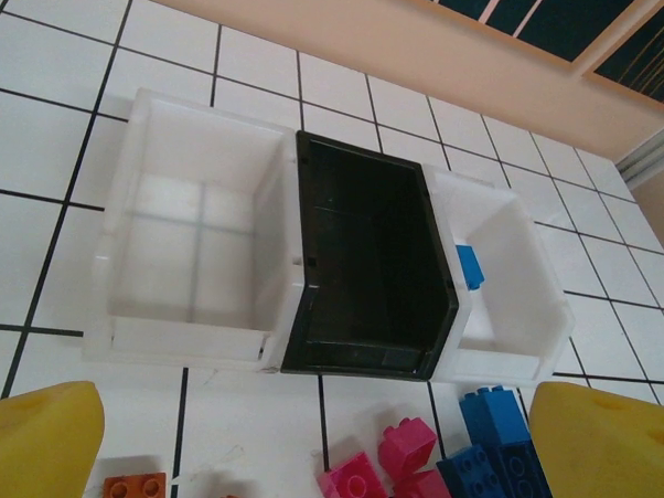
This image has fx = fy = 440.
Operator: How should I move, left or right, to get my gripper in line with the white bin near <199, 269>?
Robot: Confirmed: left.
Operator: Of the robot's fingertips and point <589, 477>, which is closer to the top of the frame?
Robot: The robot's fingertips are closer to the top edge than point <589, 477>.
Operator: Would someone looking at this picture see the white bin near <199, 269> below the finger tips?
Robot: No.
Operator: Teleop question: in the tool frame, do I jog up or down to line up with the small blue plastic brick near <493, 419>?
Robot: Move the gripper down.
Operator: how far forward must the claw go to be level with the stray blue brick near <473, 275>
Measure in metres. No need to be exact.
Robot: 0.28 metres more.
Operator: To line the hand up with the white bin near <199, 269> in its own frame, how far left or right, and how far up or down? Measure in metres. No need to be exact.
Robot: You'd move 0.09 metres left and 0.10 metres down.
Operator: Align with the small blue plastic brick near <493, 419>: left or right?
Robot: Hmm, right.
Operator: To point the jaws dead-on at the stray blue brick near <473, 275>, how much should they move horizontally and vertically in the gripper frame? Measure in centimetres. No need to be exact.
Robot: Shift 15 centimetres right and 13 centimetres down.
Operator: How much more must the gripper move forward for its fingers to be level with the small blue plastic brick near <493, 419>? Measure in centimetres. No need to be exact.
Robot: Estimated 17 centimetres.
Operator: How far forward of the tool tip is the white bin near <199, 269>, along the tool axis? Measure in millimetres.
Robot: 223 millimetres ahead.
